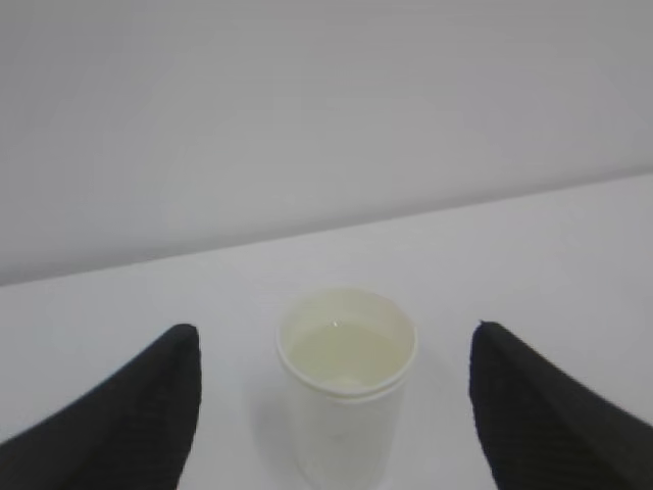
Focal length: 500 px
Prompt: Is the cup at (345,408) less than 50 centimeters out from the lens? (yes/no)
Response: Yes.

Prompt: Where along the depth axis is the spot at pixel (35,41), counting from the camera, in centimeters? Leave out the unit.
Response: 35.7

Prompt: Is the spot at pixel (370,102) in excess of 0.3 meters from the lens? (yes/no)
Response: Yes.

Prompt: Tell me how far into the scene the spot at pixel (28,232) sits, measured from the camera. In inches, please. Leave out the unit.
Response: 17.1

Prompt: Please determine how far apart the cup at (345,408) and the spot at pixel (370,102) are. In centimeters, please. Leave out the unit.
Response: 31.3

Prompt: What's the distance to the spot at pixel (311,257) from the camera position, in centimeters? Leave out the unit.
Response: 47.2

